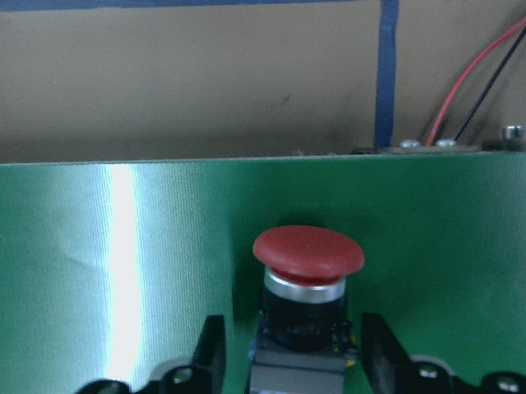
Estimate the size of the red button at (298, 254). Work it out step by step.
Real span ≈ 4.1 cm
Endpoints: (253, 251), (363, 259)
Span in the image = √((363 - 253)² + (259 - 251)²) = 110 px
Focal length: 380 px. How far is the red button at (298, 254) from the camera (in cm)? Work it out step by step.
Depth = focal length × real span / span in the image = 380 × 4.1 / 110 = 14.2 cm
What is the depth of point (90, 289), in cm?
16.6
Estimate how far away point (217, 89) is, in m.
0.217
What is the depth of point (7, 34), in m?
0.218
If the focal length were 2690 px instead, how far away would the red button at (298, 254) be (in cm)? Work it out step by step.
Depth = focal length × real span / span in the image = 2690 × 4.1 / 110 = 100.3 cm
